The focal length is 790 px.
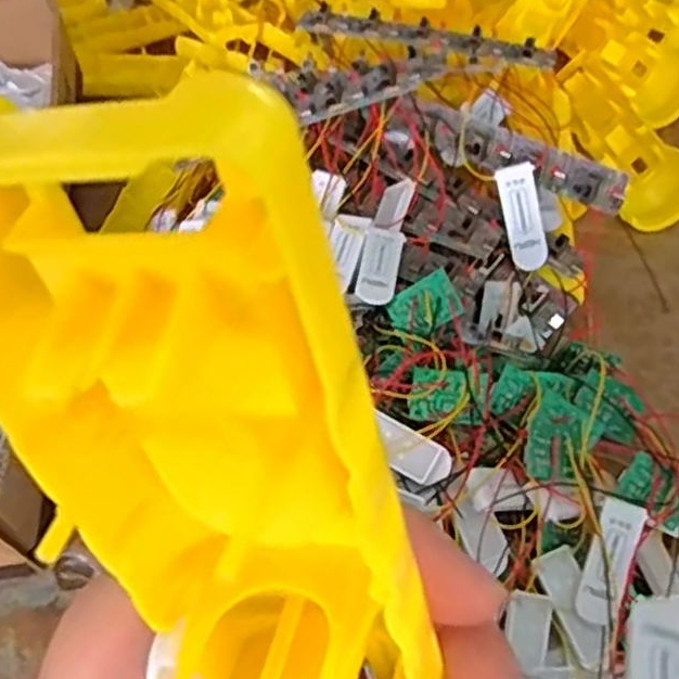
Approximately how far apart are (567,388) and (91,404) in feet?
1.117

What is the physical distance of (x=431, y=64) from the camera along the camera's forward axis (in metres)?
0.486

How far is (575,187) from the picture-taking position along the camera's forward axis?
460 mm

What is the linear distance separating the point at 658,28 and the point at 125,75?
42.4 cm

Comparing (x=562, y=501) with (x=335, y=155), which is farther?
(x=335, y=155)

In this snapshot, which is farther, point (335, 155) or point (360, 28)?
point (360, 28)

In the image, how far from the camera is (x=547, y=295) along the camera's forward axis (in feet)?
1.496

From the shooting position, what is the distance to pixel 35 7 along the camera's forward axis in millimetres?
612

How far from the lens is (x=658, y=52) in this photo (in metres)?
0.594

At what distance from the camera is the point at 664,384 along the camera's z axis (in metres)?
0.463

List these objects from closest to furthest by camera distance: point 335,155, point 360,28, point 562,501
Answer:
point 562,501, point 335,155, point 360,28

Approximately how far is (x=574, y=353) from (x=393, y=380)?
0.342 feet

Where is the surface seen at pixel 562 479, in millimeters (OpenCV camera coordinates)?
(104, 66, 361)

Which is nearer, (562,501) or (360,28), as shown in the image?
(562,501)

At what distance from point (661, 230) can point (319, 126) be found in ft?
0.763

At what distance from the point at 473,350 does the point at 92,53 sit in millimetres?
477

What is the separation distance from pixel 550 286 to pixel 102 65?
0.441m

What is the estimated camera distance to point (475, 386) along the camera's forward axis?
0.370 metres

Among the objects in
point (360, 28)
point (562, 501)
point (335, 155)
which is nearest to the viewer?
point (562, 501)

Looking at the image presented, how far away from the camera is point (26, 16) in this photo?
0.610m

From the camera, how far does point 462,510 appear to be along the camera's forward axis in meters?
0.353

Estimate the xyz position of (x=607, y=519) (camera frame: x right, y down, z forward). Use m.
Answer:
(0.126, 0.084, 0.359)

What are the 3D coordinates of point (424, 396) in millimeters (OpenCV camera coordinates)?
(41, 28, 374)
